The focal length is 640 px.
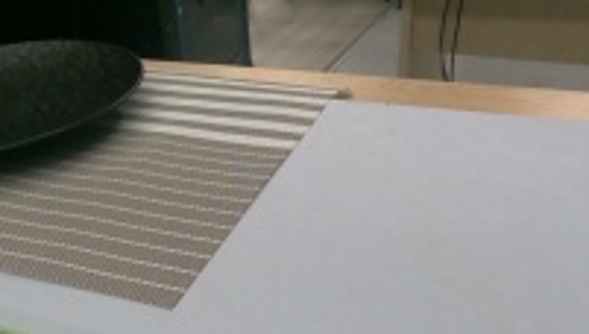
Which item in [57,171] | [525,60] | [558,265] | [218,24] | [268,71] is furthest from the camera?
[218,24]

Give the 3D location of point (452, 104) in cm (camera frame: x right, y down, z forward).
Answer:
(11.3, -4.4, 47.6)

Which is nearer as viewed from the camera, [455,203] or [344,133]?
[455,203]

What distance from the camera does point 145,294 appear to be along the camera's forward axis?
0.27 m

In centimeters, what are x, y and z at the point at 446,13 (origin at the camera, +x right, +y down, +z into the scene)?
(34.8, -35.0, 154.2)

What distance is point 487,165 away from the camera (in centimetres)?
35.9

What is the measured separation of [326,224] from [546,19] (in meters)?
1.33

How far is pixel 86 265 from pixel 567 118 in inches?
13.09

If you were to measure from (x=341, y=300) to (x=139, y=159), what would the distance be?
0.574 feet

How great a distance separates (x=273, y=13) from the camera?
3.34m

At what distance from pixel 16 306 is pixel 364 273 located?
0.502 feet

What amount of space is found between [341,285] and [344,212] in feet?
0.19

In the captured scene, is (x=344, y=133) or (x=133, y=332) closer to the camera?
(x=133, y=332)

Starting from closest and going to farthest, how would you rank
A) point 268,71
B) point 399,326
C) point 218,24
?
point 399,326, point 268,71, point 218,24

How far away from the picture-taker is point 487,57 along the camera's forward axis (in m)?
1.56

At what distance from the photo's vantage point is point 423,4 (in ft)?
5.10

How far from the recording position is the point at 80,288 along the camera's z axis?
275 millimetres

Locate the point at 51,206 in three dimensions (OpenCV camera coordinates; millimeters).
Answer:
(-132, 21, 338)

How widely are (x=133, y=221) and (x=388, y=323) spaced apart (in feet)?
0.47

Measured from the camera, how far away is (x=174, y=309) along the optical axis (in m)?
0.26

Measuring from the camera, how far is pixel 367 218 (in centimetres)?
31.8

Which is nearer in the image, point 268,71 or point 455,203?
point 455,203

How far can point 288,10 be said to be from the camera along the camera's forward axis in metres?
3.36
